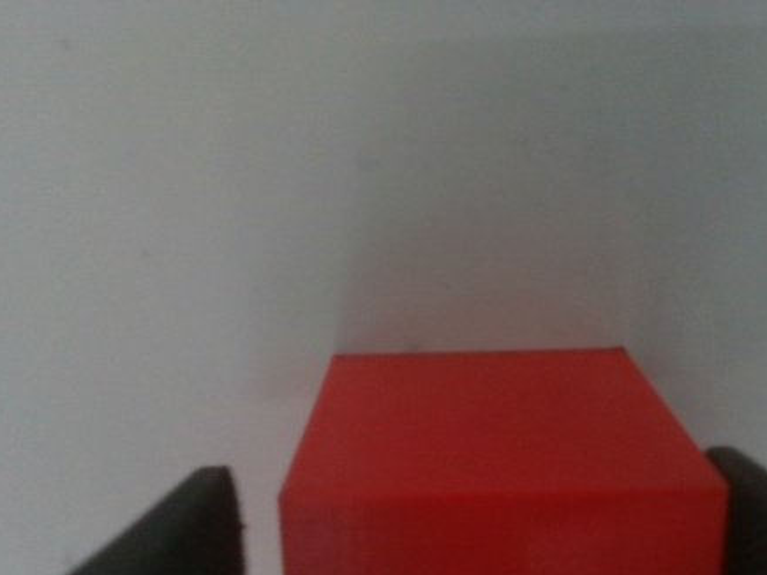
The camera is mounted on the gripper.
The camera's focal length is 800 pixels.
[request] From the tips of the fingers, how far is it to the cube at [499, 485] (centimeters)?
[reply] ~2.8 centimeters
